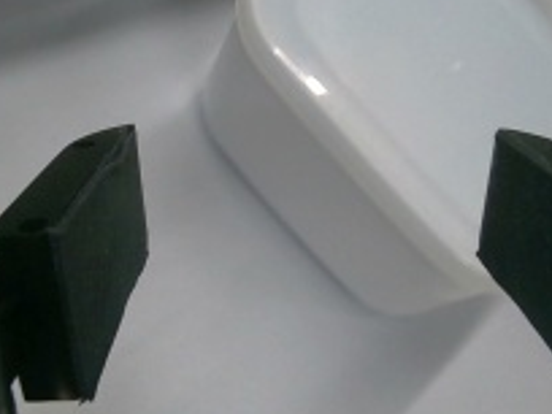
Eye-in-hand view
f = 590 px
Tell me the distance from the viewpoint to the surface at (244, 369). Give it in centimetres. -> 18.7 cm from the camera.
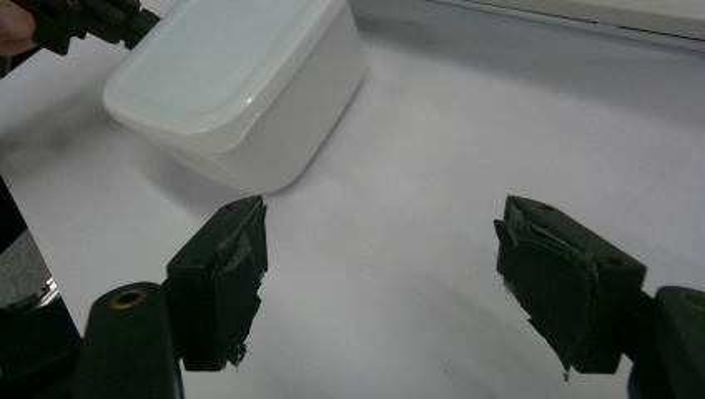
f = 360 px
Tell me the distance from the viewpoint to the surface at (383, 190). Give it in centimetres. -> 18.9 cm from the camera.
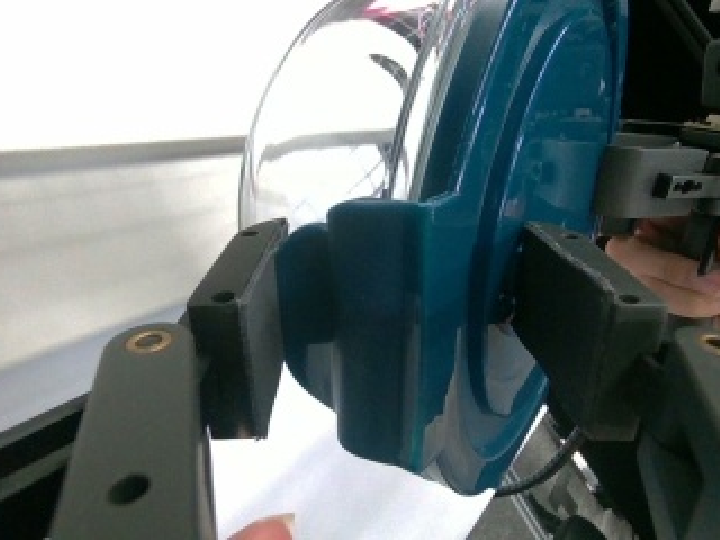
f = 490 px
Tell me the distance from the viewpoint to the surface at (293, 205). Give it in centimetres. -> 14.2 cm from the camera.
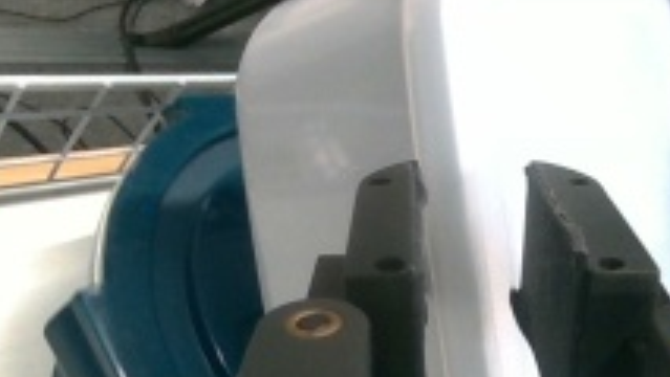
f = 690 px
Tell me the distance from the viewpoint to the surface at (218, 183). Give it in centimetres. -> 19.6 cm from the camera.
